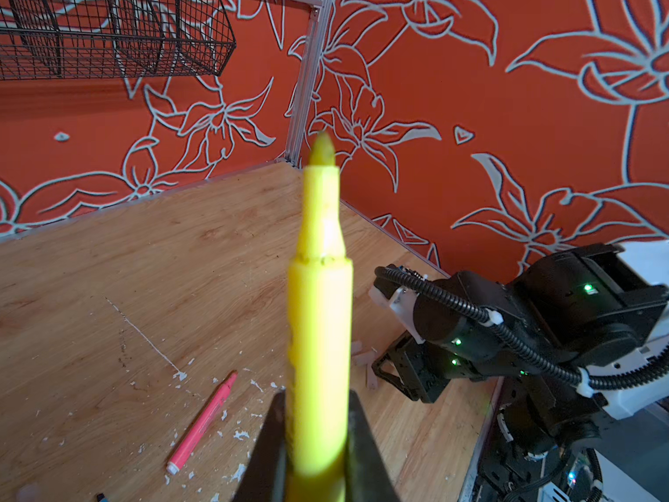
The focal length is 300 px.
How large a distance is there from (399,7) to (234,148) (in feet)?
1.591

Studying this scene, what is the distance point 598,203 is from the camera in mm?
578

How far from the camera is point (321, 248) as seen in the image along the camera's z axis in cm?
6.2

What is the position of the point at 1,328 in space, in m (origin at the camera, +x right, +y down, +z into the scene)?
(-0.439, 0.096, 0.354)

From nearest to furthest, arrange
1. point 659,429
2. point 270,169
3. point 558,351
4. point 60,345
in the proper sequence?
point 558,351, point 60,345, point 659,429, point 270,169

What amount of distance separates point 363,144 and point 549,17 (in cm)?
41.6

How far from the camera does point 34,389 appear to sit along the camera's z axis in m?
0.325

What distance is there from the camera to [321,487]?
0.217 ft

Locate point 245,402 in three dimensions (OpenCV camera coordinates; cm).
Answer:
(-12.0, 18.8, 39.1)

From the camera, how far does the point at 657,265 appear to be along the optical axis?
0.265 metres

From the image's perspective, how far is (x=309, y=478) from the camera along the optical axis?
2.62 inches

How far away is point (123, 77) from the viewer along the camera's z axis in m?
0.460

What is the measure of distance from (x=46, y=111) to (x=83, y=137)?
0.198 feet

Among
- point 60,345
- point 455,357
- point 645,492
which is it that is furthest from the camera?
point 645,492

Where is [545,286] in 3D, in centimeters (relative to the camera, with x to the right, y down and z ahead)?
(19.2, 3.0, 29.2)

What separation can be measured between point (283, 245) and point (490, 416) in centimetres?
45.0

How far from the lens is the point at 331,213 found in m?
0.062

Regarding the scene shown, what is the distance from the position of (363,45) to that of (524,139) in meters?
0.410

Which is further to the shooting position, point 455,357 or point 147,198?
point 147,198

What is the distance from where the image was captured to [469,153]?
666 millimetres

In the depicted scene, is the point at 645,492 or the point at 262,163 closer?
the point at 645,492

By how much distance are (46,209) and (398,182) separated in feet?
2.477

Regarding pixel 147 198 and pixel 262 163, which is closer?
pixel 147 198
